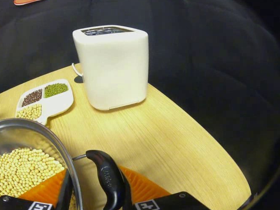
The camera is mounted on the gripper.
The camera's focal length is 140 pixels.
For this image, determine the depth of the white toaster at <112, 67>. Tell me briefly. 7.4 inches or so.
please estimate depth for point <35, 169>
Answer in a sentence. I'd say 5.1 inches.
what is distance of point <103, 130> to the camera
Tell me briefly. Approximately 8.5 inches.
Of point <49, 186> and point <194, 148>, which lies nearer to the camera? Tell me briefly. Point <49, 186>, by the look of it.
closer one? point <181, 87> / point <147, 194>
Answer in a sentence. Point <147, 194> sits closer.
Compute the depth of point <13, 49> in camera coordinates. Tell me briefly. About 11.3 inches.
